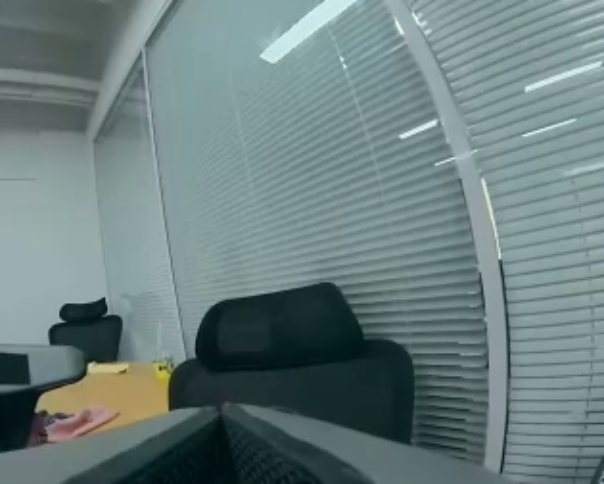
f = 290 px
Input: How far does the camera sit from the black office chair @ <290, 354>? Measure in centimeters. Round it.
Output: 59 cm
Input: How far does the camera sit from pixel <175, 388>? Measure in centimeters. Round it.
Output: 58 cm
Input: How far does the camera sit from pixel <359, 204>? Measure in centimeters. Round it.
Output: 67 cm
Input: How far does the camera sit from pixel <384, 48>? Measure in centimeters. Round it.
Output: 60 cm
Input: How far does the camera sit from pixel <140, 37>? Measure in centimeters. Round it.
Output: 129 cm
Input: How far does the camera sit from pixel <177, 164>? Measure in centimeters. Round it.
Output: 110 cm
